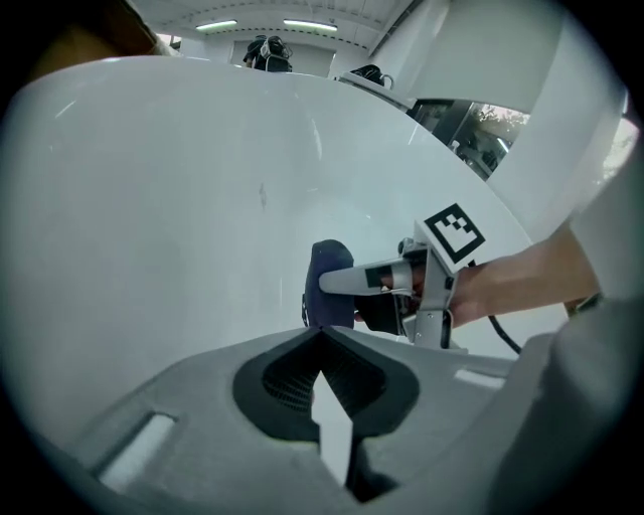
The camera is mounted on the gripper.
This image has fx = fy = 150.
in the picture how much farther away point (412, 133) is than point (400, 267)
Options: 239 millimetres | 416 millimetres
416 millimetres

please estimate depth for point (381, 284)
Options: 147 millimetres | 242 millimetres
147 millimetres

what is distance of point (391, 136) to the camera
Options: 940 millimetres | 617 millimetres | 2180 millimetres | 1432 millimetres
617 millimetres

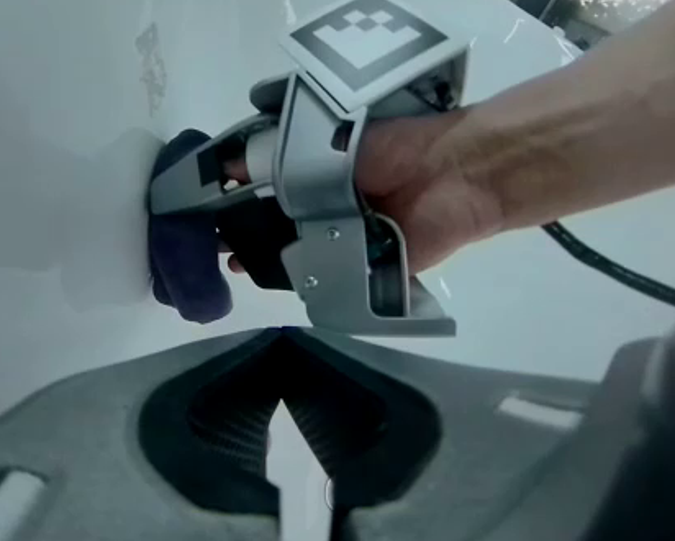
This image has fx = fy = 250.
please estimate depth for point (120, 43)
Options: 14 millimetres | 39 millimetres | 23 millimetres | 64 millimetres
64 millimetres

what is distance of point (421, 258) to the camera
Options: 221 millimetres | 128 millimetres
128 millimetres

